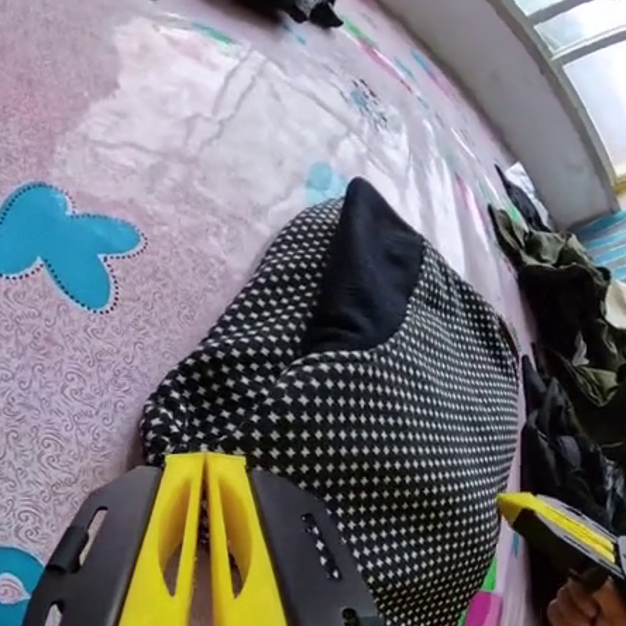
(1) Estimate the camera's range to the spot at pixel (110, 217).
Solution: 0.265 m
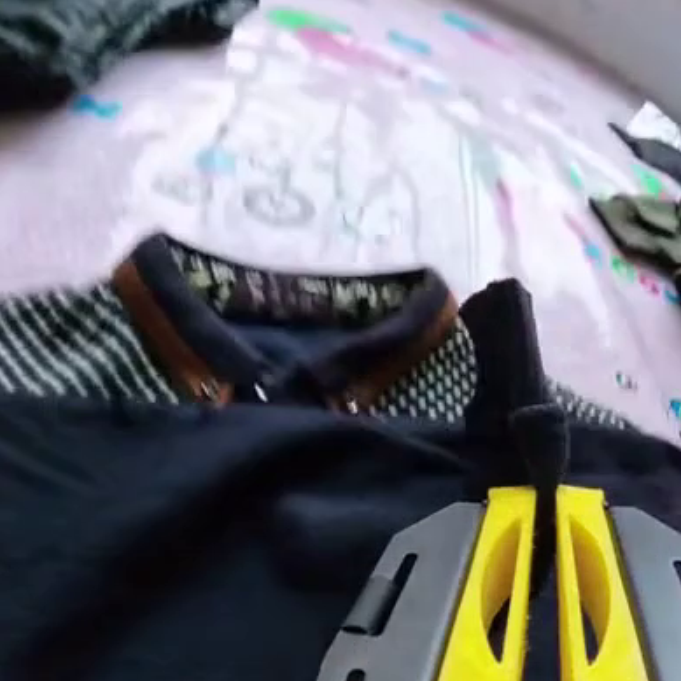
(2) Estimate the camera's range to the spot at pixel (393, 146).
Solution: 0.604 m
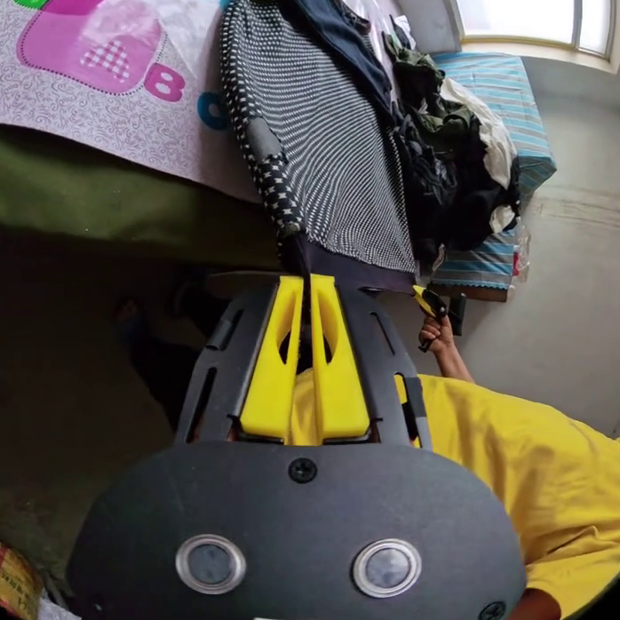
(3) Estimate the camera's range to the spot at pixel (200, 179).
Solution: 0.224 m
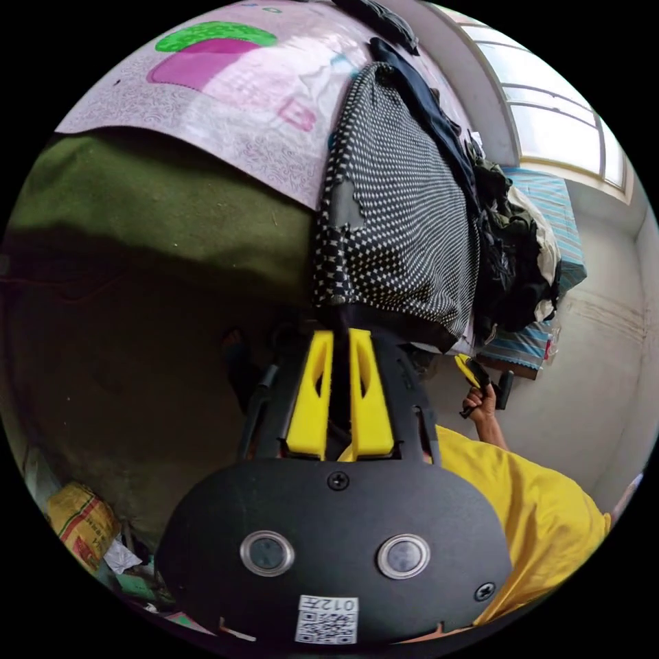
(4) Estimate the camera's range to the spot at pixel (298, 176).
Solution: 0.135 m
